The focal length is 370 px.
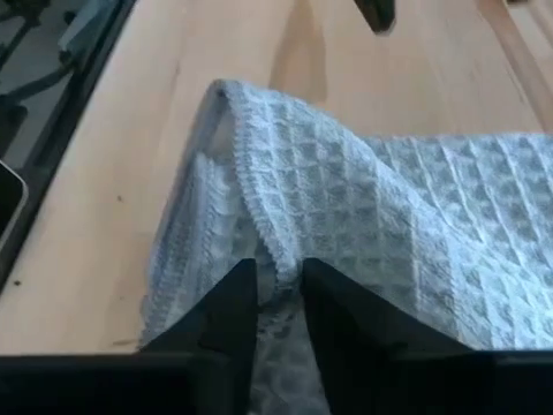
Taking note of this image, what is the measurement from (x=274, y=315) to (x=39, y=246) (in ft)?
0.372

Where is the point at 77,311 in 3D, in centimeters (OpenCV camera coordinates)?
(-7.4, 3.9, 13.5)

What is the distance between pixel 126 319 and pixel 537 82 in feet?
0.659

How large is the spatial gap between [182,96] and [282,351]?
15.1 cm

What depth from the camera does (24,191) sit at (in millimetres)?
152

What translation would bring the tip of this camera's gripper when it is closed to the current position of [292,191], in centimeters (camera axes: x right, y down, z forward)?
(0.2, -2.4, 0.7)

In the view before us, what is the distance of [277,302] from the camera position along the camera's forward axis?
101mm

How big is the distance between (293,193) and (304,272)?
1.05 inches

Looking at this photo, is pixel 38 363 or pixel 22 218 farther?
pixel 22 218

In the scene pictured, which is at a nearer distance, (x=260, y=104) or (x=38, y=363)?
(x=38, y=363)

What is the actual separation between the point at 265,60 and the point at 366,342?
0.596ft

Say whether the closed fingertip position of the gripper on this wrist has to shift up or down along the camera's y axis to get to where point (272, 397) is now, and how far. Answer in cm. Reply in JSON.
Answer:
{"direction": "down", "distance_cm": 3.0}

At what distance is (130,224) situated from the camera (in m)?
0.156

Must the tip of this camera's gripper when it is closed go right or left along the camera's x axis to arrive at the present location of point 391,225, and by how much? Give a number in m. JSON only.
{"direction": "right", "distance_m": 0.029}

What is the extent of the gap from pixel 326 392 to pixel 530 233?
0.077 metres

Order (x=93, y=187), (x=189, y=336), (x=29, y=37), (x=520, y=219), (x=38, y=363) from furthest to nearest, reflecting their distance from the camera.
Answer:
(x=29, y=37) → (x=93, y=187) → (x=520, y=219) → (x=189, y=336) → (x=38, y=363)

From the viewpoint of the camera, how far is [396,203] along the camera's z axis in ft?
0.362

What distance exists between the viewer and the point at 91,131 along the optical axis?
0.633ft

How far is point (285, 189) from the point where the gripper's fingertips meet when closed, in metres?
0.026

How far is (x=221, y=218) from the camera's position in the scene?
4.52 inches

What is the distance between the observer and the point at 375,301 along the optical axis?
79mm

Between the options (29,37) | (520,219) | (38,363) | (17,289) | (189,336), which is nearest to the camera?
(38,363)

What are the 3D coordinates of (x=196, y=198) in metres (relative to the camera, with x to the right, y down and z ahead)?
(-0.025, -0.003, 0.118)

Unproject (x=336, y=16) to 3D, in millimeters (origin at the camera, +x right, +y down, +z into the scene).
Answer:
(36, -114, 230)

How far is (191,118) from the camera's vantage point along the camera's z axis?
0.191 m

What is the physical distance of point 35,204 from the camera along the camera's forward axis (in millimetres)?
161

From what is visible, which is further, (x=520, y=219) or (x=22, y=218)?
(x=22, y=218)
